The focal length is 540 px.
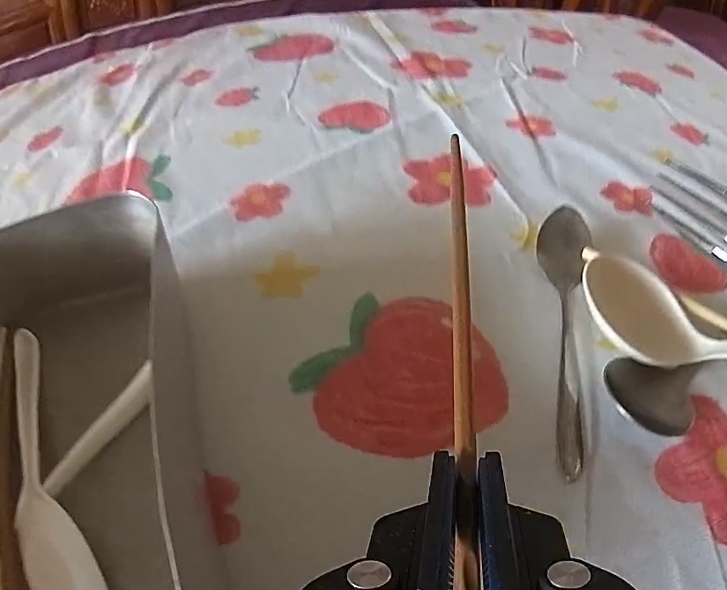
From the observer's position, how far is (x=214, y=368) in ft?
0.716

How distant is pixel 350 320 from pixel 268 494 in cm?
8.4

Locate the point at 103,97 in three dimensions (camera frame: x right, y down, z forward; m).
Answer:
(-0.240, -0.177, 0.426)

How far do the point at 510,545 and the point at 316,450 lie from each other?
0.118 metres

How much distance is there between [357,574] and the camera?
0.077m

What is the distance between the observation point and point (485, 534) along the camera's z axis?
0.086 metres

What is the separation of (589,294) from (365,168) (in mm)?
163

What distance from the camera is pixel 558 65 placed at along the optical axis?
0.444 m

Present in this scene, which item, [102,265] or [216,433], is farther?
[102,265]

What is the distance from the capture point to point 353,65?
1.419 feet

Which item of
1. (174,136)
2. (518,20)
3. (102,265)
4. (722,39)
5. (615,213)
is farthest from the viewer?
(722,39)

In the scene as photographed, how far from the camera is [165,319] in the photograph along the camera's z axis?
0.184 m

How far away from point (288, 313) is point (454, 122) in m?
0.196

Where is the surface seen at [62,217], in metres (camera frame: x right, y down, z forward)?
(-0.137, -0.036, 0.215)

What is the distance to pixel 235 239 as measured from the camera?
0.901ft

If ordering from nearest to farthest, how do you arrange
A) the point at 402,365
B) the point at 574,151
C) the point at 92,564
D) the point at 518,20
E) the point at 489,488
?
the point at 489,488 < the point at 92,564 < the point at 402,365 < the point at 574,151 < the point at 518,20

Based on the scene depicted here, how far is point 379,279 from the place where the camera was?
251mm

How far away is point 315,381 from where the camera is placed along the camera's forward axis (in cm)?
21.1

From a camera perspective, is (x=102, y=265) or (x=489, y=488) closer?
(x=489, y=488)

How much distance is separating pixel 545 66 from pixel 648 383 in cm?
35.5

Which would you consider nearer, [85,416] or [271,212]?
[85,416]

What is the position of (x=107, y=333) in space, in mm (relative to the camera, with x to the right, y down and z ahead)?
(-120, 15, 232)

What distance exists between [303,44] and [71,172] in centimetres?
25.0
